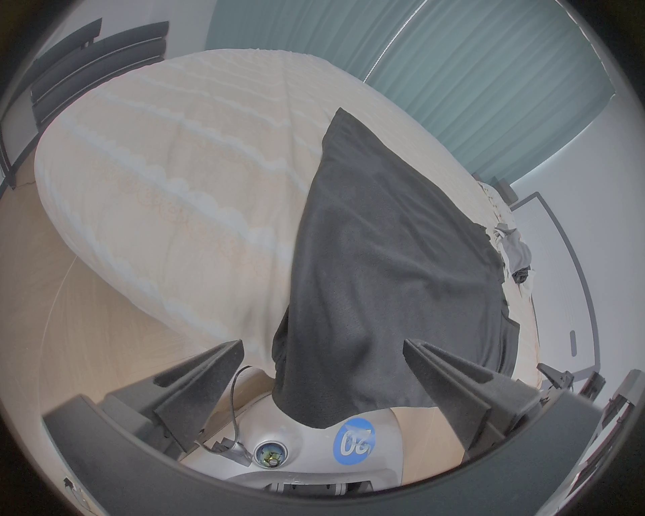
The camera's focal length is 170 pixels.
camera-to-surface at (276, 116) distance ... 19.0 centimeters
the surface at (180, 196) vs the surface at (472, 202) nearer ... The surface at (180, 196)
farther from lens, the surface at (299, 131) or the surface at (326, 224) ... The surface at (299, 131)
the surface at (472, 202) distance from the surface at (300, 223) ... 78.5 centimeters
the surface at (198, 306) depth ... 9.9 centimeters
